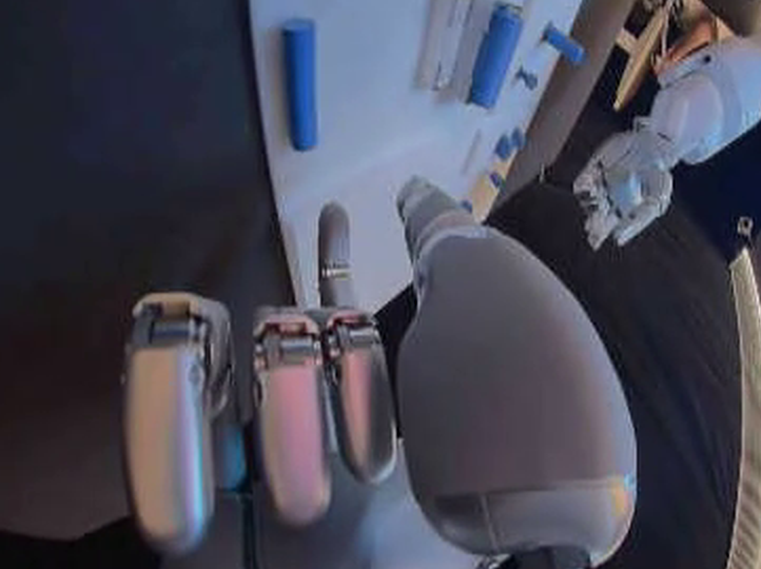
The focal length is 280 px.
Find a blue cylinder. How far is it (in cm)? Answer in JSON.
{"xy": [298, 36], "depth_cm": 9.1}
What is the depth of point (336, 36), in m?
0.12
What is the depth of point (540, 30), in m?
0.22
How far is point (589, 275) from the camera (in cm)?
94.1
